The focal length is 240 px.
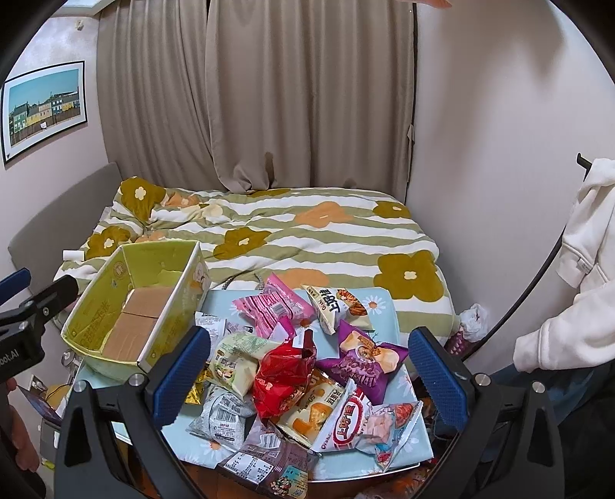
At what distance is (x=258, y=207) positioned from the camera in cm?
115.9

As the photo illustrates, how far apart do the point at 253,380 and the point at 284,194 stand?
108.8cm

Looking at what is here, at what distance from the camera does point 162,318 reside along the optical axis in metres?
0.31

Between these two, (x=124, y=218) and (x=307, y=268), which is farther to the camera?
(x=124, y=218)

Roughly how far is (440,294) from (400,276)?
0.16m

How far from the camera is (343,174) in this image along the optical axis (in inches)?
56.41

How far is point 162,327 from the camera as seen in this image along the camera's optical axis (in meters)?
0.31

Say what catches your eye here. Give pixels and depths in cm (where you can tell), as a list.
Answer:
- pink bag (269,307): 39.7 cm
- red bag (285,376): 24.8 cm
- purple bag (365,361): 29.4 cm
- white hoodie (580,269)

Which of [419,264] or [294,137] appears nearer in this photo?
[419,264]

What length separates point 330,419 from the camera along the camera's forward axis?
25.3 centimetres

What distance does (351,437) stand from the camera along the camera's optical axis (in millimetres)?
219

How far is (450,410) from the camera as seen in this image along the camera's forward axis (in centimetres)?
6.7

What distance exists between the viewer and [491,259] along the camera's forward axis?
26.68 inches

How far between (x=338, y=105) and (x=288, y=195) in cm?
65.2

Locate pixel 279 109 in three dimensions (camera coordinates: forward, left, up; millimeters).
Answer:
(1160, 170, 875)

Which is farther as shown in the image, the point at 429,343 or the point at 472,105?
the point at 472,105

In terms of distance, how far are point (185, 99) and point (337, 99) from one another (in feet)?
2.99

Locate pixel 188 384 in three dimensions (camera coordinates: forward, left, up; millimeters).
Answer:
(86, 54, -56)
